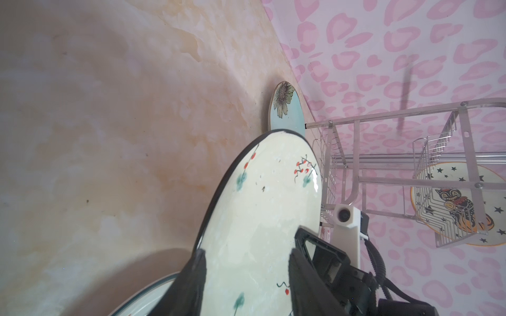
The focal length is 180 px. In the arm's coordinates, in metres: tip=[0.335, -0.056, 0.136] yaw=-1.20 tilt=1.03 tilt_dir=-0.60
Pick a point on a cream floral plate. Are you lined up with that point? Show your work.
Cream floral plate: pixel (266, 201)
Where the gripper would land if lowered straight down: (208, 246)
Gap right in the picture ~ 0.067 m
Gap up in the picture ~ 0.017 m
Picture right, in the arm's axes = (cos(yaw), sin(yaw)) = (cos(-1.20), sin(-1.20)) = (0.362, -0.932)
Picture up, in the arm's axes = (-sin(yaw), cos(yaw)) = (0.932, 0.362)
Move = gap right * picture right + gap up * picture up = 0.067 * (0.362, -0.932) + 0.017 * (0.932, 0.362) = (0.040, -0.056) m
Target = tip + move = (0.335, -0.056) + (0.040, -0.056) = (0.375, -0.112) m
Distance to move = sqrt(0.040**2 + (-0.056)**2) = 0.069 m
Lined up (within 0.02 m)? 0.069 >= 0.02, so no
